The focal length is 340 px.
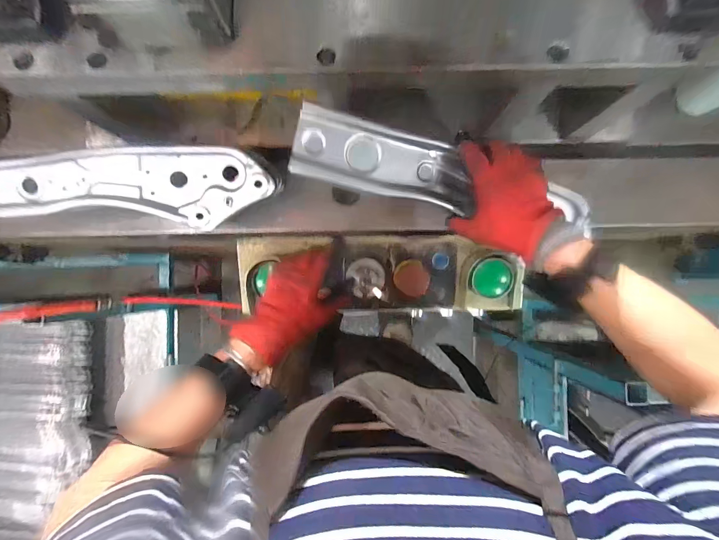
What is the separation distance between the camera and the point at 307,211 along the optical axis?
0.595 metres

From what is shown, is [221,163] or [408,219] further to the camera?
[408,219]

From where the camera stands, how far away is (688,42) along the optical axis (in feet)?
1.154

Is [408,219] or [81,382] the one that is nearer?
[408,219]

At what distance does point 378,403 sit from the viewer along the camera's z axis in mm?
274

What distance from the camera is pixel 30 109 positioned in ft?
2.058

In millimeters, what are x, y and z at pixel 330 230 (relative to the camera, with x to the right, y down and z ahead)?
(-50, -70, 603)

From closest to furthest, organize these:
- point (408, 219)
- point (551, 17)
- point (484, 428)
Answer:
point (484, 428) → point (551, 17) → point (408, 219)

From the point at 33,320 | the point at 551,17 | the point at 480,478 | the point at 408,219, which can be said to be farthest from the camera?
the point at 33,320

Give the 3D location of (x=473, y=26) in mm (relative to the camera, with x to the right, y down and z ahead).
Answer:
(144, -305, 429)

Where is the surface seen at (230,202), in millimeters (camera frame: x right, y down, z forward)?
(-181, -96, 487)

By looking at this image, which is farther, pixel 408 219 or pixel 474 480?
pixel 408 219

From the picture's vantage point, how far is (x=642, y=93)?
0.419 metres

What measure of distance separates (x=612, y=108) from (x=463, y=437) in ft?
1.526

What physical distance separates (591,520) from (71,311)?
84.9 centimetres

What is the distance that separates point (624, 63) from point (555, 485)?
0.426 metres

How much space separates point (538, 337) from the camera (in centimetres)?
95.9

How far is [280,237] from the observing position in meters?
0.603

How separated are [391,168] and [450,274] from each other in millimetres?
267

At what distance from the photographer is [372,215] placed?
0.588m

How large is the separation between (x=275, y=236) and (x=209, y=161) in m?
0.164

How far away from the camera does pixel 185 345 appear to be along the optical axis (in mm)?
1052

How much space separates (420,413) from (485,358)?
4.730 feet
